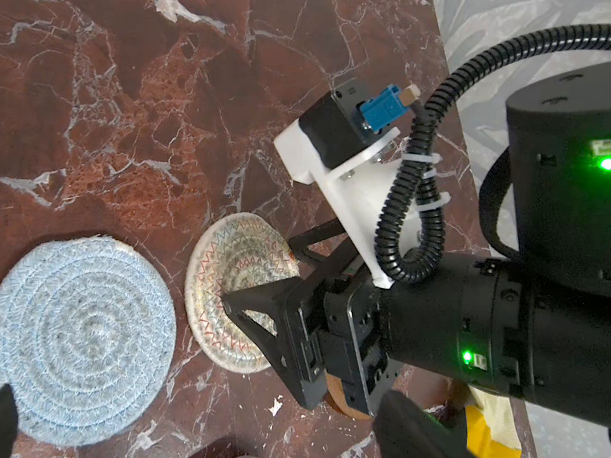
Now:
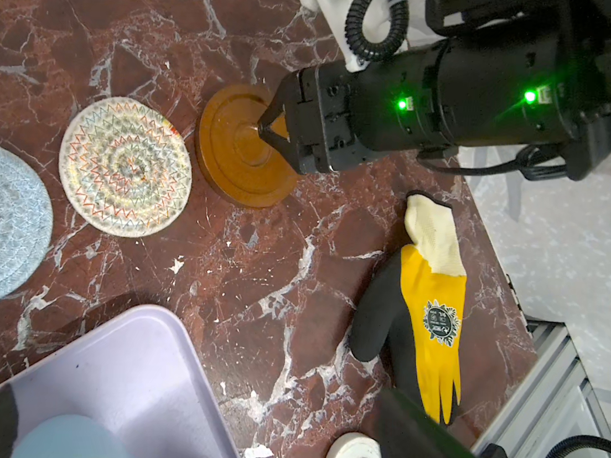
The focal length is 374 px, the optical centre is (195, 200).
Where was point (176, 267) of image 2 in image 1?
[275, 408]
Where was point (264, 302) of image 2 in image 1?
[346, 456]
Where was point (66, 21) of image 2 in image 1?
[212, 122]
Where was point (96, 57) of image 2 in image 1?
[233, 164]
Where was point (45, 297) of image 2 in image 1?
[151, 434]
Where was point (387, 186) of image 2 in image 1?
hidden
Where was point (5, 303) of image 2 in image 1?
[112, 440]
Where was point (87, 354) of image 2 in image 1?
out of view
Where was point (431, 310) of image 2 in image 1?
out of view
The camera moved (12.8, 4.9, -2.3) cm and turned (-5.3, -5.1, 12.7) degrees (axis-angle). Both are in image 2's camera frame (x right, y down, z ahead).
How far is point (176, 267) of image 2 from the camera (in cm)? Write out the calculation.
Match in image 1: (275, 408)
Lens distortion: small, but non-square pixels can throw off triangulation
Depth ~ 30.6 cm
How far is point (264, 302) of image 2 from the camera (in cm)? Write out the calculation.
Match in image 1: (346, 456)
Lens distortion: small, but non-square pixels can throw off triangulation
Depth ~ 33.3 cm
